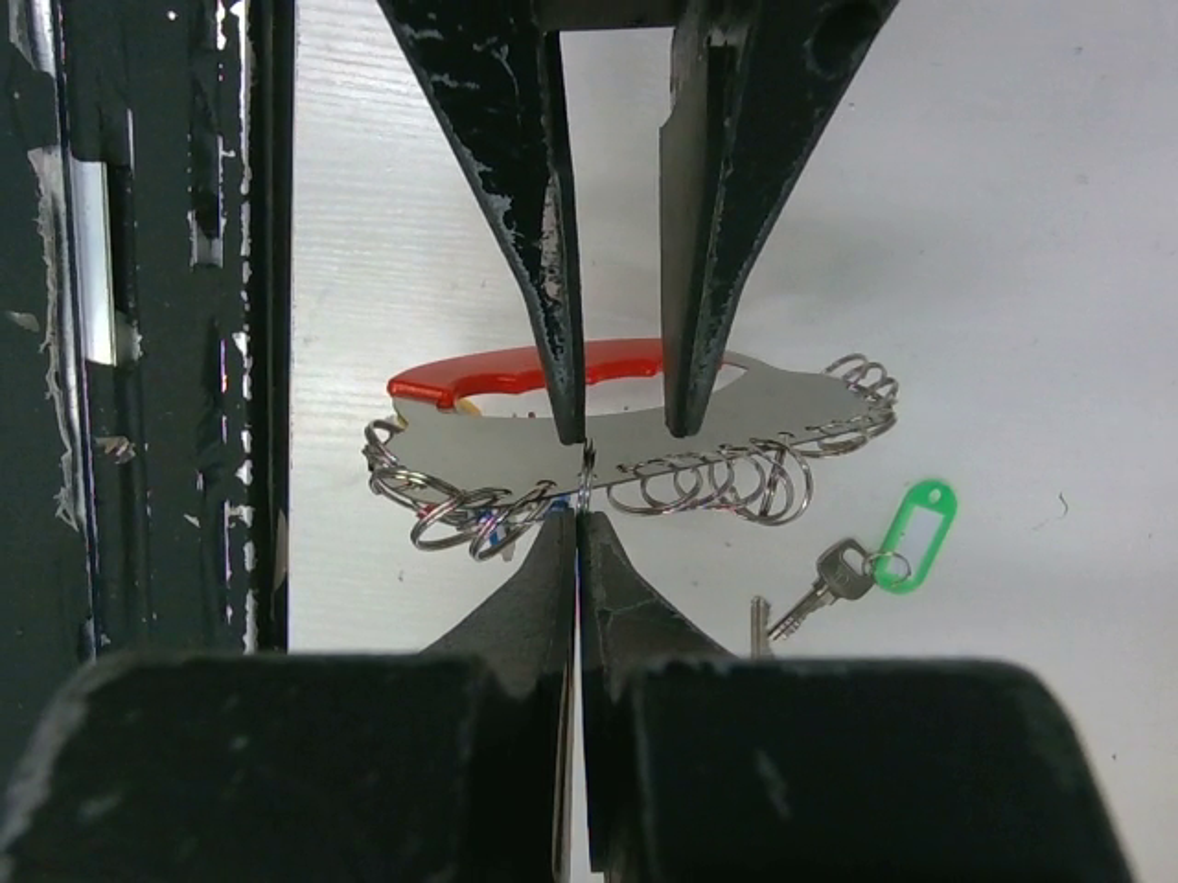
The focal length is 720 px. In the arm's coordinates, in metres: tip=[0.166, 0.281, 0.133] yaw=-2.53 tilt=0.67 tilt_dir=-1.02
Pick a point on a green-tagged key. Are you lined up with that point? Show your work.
Green-tagged key: pixel (926, 514)
Spot straight below the gripper: (565, 418)
Gap right in the picture ~ 0.143 m
Gap up in the picture ~ -0.039 m
Picture right, in the arm's axes = (cos(yaw), sin(yaw)) = (cos(-2.53), sin(-2.53)) = (-0.819, -0.574)
Picture up, in the arm's axes = (-sin(yaw), cos(yaw)) = (0.574, -0.819)
Move = gap right * picture right + gap up * picture up = 0.143 * (-0.819, -0.574) + (-0.039) * (0.574, -0.819) = (-0.140, -0.050) m
Goal = tip + move = (0.166, 0.281) + (-0.140, -0.050) = (0.026, 0.231) m
Distance to move = sqrt((-0.140)**2 + (-0.050)**2) = 0.149 m
Lined up (within 0.02 m)? 0.149 >= 0.02, so no
